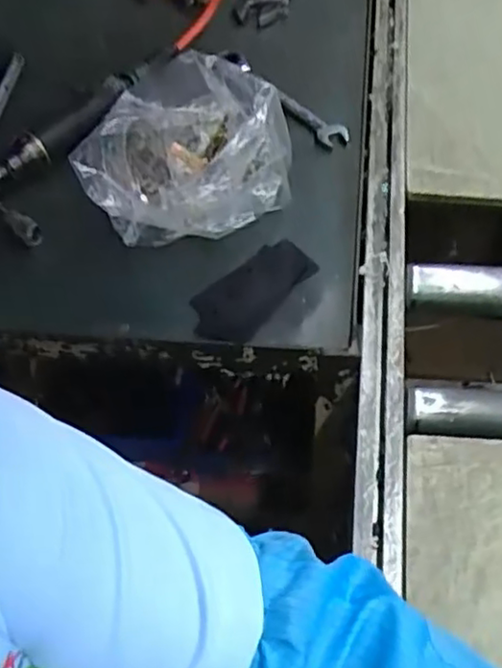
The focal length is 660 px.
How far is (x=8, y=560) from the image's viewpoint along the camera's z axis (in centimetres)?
21.1

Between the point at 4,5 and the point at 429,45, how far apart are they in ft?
2.395

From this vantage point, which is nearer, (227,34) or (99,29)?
(227,34)

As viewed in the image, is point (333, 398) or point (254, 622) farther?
point (333, 398)

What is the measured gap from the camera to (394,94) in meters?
0.824

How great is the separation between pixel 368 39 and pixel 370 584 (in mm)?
739

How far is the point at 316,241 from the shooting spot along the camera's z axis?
2.224ft

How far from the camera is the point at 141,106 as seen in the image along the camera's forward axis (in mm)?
725

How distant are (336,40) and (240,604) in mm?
778

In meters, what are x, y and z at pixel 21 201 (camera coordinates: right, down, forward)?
(-0.222, -0.124, 0.709)

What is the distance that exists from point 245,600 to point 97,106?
60.2 cm

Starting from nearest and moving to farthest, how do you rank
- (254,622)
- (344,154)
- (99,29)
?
(254,622) → (344,154) → (99,29)

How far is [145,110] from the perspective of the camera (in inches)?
28.47

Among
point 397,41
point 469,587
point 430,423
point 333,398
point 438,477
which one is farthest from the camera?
point 397,41

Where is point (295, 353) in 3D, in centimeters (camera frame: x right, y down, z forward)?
(4.1, 2.0, 59.6)

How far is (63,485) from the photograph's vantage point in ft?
0.761

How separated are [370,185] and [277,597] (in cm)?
55.6

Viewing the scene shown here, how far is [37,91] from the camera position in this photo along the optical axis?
762 mm

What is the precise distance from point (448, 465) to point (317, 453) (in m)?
0.210

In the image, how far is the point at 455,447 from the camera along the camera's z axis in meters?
0.542

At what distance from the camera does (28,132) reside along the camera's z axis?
2.492 feet

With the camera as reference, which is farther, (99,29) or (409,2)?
(99,29)

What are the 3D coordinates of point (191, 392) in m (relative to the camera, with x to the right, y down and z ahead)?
(-0.087, 0.093, 1.015)
